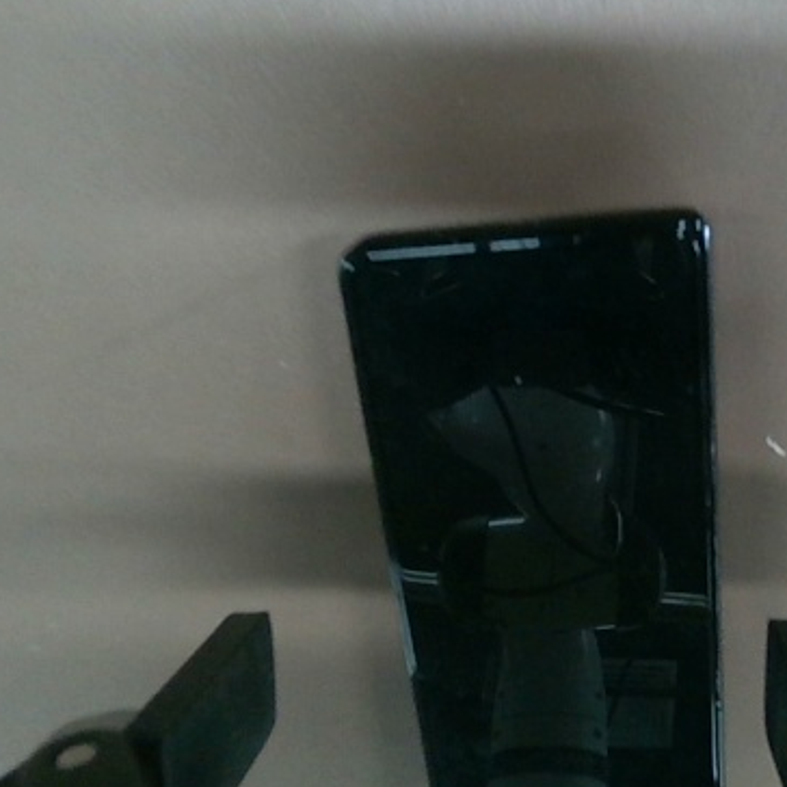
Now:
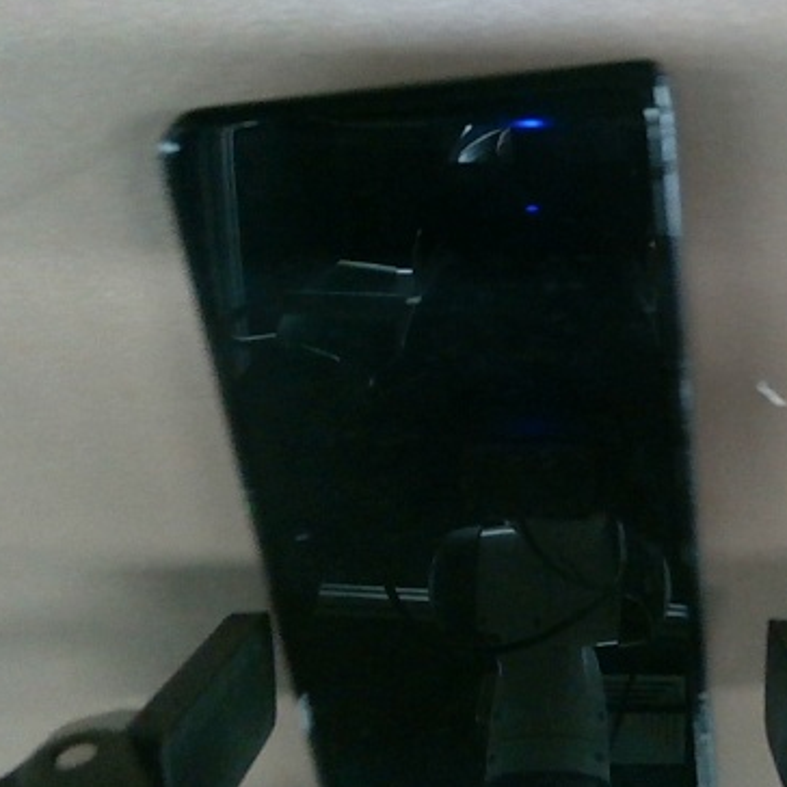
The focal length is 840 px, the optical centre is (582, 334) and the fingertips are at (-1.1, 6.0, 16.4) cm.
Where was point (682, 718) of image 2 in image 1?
[672, 703]
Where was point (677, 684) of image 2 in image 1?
[670, 669]
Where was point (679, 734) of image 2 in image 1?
[670, 719]
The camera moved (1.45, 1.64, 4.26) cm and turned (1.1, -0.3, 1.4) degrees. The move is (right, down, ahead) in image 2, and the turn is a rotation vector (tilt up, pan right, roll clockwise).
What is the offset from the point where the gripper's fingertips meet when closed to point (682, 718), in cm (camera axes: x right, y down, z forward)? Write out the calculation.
Same point in image 1: (672, 703)
Lens distortion: small
Corrected for the turn = (672, 703) rotated by (-1.1, 0.3, -1.4) degrees = (687, 720)
Disparity in x = 687 − 682 = 5 px, too small to triangulate
Depth ≈ 14.7 cm
Right of the camera = (x − centre x) × depth / focal length = (682 − 582) × 14.7 / 840 = 1.8 cm
Down from the camera = (y − centre y) × depth / focal length = (718 − 334) × 14.7 / 840 = 6.7 cm
Offset = (right, down, depth) − fingertips = (1.8, 6.7, 14.7) − (-1.1, 6.0, 16.4) = (2.9, 0.7, -1.7) cm
Would the fingertips close on that exact spot? maybe
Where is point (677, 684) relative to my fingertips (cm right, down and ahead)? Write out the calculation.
Same point in image 1: (670, 669)
Lens distortion: small
Corrected for the turn = (670, 669) rotated by (-1.1, 0.3, -1.4) degrees = (684, 686)
Disparity in x = 684 − 677 = 7 px, too small to triangulate
Depth ≈ 14.4 cm
Right of the camera = (x − centre x) × depth / focal length = (677 − 582) × 14.4 / 840 = 1.6 cm
Down from the camera = (y − centre y) × depth / focal length = (684 − 334) × 14.4 / 840 = 6.0 cm
Offset = (right, down, depth) − fingertips = (1.6, 6.0, 14.4) − (-1.1, 6.0, 16.4) = (2.7, 0.0, -2.0) cm
Would the fingertips close on that exact spot? maybe
